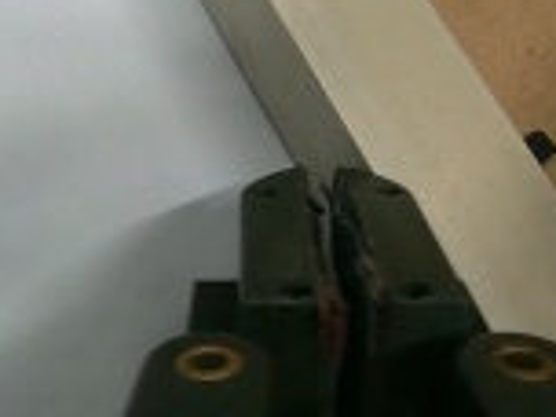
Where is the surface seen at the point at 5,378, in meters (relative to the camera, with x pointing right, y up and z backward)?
(-0.037, -0.023, -0.104)

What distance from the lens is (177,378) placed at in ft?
0.228

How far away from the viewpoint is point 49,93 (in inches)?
4.86

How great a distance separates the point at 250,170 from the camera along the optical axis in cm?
11.3

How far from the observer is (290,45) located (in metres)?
0.107

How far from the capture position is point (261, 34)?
0.113 meters

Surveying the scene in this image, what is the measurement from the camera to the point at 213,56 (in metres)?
0.128

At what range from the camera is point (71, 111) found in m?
0.123

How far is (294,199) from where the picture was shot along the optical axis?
98mm

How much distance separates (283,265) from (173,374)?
0.019m

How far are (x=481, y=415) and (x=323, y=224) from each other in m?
0.039

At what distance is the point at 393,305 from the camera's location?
7.7 cm

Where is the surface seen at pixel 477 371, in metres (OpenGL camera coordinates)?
(0.017, -0.014, -0.071)

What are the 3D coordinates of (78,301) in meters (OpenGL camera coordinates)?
(-0.028, -0.013, -0.109)

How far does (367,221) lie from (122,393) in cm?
3.7
